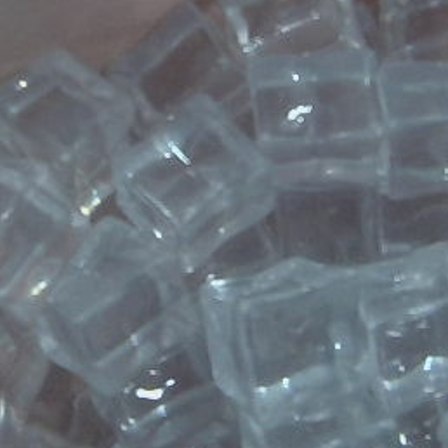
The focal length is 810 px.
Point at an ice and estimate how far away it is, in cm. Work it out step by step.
Position in the image: (59, 115)
Opposite edges: (34, 159), (99, 75)
Size in pixels = √((99 - 34)² + (159 - 75)²) = 106 px
Physical size ≈ 2.0 cm
Depth = focal length × physical size / size in pixels = 810 × 2.0 / 106 = 15.3 cm
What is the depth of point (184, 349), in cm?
15.2
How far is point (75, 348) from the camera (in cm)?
14.8
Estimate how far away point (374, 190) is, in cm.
15.4
